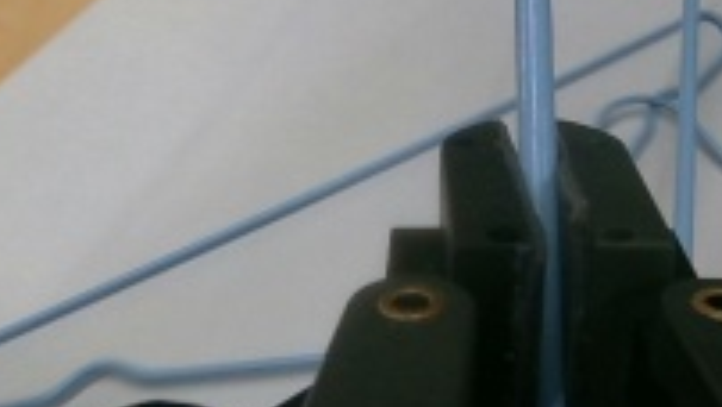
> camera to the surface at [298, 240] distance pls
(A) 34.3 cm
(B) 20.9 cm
(A) 34.3 cm
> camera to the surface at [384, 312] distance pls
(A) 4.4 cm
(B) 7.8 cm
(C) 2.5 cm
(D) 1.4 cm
(B) 7.8 cm
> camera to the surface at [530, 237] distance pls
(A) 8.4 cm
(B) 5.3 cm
(A) 8.4 cm
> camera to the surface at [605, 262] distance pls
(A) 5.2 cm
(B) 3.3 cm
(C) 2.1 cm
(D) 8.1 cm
(D) 8.1 cm
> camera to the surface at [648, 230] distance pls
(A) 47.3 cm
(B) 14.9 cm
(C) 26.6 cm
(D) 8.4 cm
(D) 8.4 cm
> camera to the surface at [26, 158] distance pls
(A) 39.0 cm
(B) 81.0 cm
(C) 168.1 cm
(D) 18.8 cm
(A) 39.0 cm
